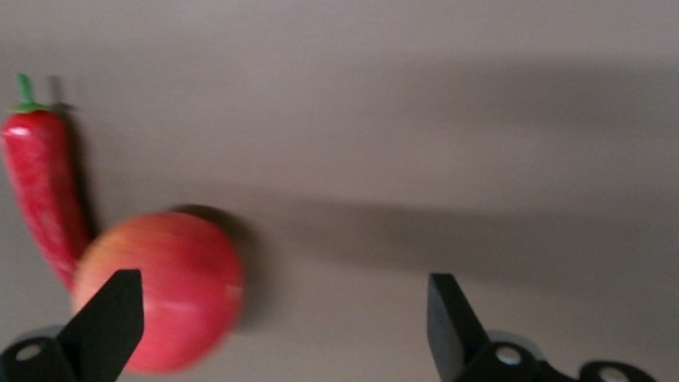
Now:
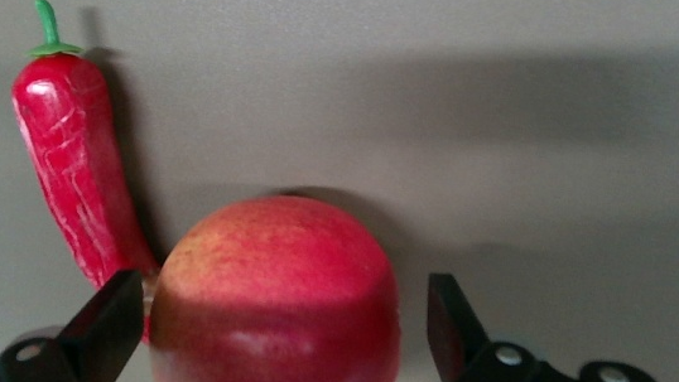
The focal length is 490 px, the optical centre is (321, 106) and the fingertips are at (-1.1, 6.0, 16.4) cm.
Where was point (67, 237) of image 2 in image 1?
[33, 232]
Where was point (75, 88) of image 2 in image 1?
[40, 134]
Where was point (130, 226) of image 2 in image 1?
[78, 224]
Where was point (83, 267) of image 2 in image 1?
[44, 252]
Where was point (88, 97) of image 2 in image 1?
[50, 140]
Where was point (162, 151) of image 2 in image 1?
[104, 172]
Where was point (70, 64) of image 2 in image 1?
[38, 118]
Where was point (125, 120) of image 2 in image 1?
[77, 152]
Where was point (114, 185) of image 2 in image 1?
[66, 197]
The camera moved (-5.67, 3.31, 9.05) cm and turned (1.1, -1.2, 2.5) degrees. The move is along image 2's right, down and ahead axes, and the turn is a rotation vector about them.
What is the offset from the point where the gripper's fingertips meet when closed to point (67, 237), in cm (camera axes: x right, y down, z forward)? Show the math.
In image 1: (33, 232)
Lens distortion: small, but there's too little parallax to triangulate reliably
Estimated depth: about 18.2 cm
Right of the camera = (x - centre x) * depth / focal length = (67 - 321) * 18.2 / 490 = -9.4 cm
Down from the camera = (y - centre y) * depth / focal length = (237 - 106) * 18.2 / 490 = 4.9 cm
From the fingertips = (right, down, depth) - fingertips = (-9.4, 4.9, 18.2) - (-1.1, 6.0, 16.4) = (-8.3, -1.1, 1.8) cm
If I closed now, would that point be between the fingertips? no
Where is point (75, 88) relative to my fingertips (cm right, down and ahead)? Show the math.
In image 1: (40, 134)
Lens distortion: small
With the camera's turn undone = (40, 134) rotated by (-1.1, 1.2, -2.5) degrees = (55, 155)
Parallax in y = 155 - 88 = 67 px
Pixels from centre = 155 - 106 = 49 px
Depth = (focal length * move down - pixels from centre * move ahead) / parallax = (490 * 3.31 - 49 * 9.05) / 67 = (1621.9 - 443.45) / 67 = 1178.45 / 67 = 17.6 cm
Right of the camera = (x - centre x) * depth / focal length = (75 - 321) * 17.6 / 490 = -8.8 cm
Down from the camera = (y - centre y) * depth / focal length = (88 - 106) * 17.6 / 490 = -0.6 cm
From the fingertips = (right, down, depth) - fingertips = (-8.8, -0.6, 17.6) - (-1.1, 6.0, 16.4) = (-7.7, -6.6, 1.2) cm
If I closed now, would that point be between the fingertips? no
